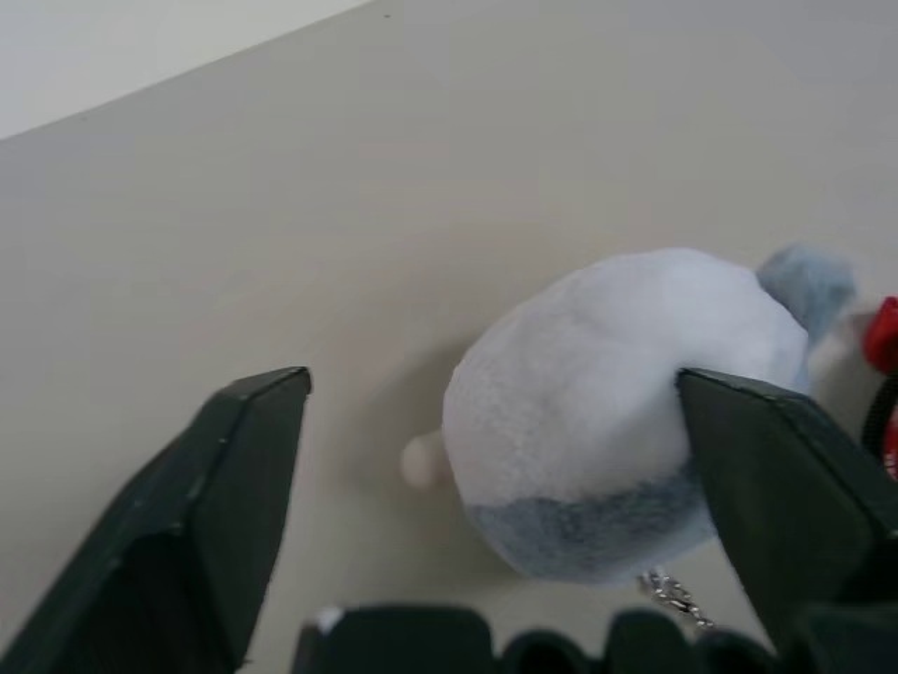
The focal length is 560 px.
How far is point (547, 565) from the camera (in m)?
0.106
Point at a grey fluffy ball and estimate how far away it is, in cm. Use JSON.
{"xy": [618, 409], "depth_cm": 9.6}
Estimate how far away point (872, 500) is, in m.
0.061
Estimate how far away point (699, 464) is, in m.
0.092
